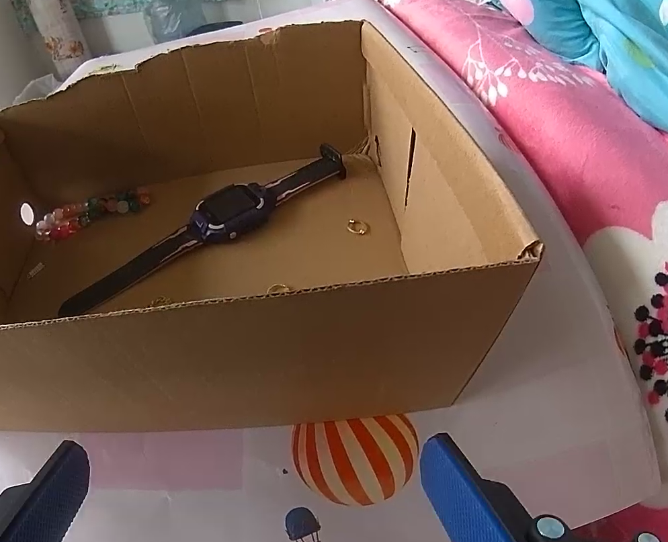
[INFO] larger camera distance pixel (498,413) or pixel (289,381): pixel (498,413)
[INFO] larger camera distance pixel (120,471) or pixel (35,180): pixel (35,180)
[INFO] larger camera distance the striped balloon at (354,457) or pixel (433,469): striped balloon at (354,457)
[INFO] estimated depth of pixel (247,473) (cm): 17.3
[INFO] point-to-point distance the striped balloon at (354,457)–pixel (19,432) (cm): 19.7
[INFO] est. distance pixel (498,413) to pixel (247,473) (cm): 12.9
